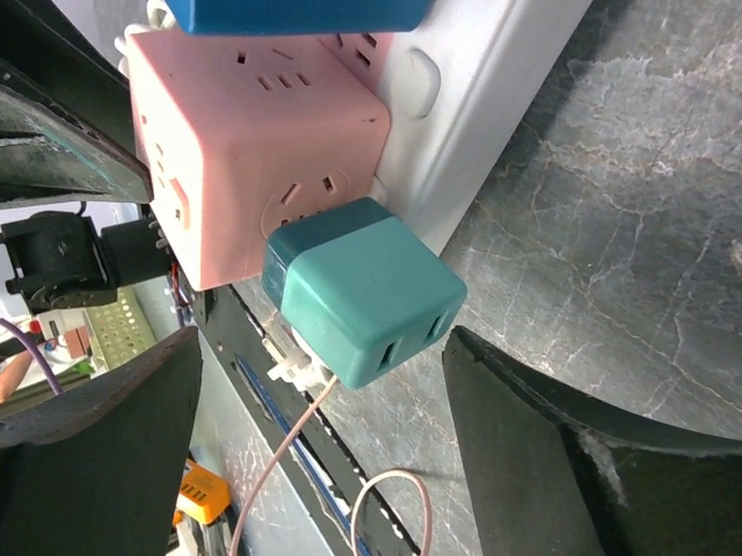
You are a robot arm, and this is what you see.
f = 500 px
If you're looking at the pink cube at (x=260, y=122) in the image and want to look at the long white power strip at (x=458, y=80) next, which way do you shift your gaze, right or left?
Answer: right
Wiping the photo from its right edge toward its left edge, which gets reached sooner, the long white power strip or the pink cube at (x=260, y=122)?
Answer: the long white power strip
